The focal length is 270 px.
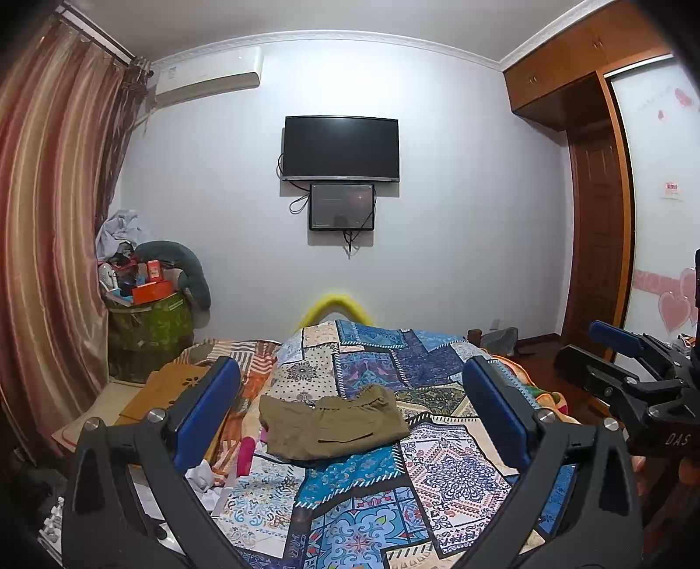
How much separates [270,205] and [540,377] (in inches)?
87.62

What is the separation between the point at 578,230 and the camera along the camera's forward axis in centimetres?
174.6

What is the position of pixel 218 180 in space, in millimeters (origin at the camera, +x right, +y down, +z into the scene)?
(-876, -670, 1534)

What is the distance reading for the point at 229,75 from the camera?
49.81 inches

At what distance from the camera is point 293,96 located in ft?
4.853

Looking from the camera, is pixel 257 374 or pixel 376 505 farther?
pixel 257 374

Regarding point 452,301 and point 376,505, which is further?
point 452,301

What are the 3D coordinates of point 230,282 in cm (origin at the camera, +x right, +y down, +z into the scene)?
(-80.1, 0.7, 165.5)

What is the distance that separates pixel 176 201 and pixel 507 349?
255.8 cm

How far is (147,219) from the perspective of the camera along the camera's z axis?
1.497 m

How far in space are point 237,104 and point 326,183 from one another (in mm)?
905

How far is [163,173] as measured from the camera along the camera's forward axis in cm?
146.4

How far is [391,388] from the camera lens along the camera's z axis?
717mm

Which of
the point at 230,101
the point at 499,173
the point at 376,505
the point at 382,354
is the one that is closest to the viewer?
the point at 376,505

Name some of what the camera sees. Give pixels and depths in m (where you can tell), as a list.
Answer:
- patchwork bedspread (442, 472): 0.361 m
- wardrobe (600, 228)
- curtain (53, 245)
- cluttered green bin (148, 324): 1.182 m

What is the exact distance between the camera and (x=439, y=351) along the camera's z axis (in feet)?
2.906

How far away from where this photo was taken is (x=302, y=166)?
1518 mm

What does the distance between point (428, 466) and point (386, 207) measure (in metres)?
1.539
